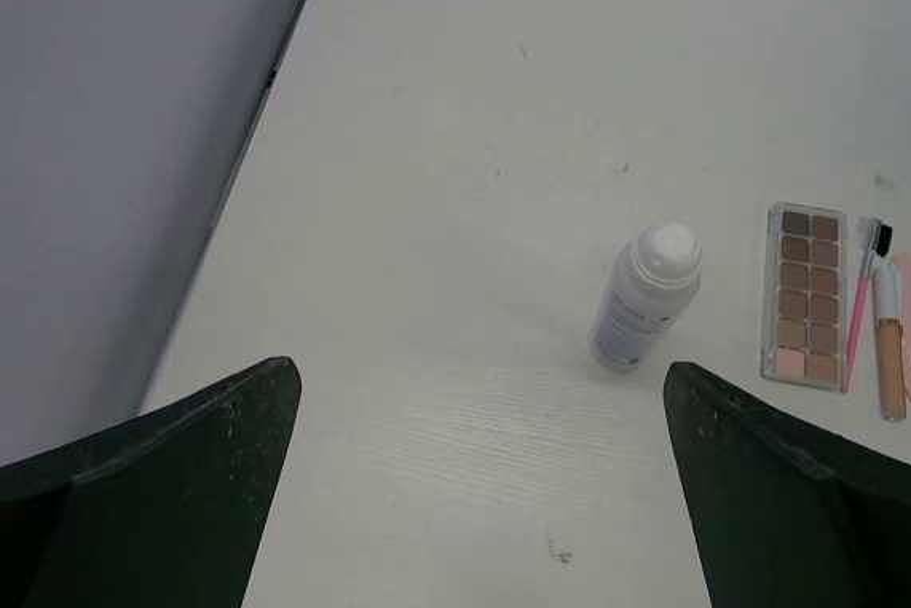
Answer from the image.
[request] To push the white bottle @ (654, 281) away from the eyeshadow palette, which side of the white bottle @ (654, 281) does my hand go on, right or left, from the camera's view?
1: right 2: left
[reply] 1
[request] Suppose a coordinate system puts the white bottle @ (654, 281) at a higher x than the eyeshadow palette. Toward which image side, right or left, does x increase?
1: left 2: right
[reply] 1
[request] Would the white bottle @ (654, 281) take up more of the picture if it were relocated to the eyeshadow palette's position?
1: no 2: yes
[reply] 1
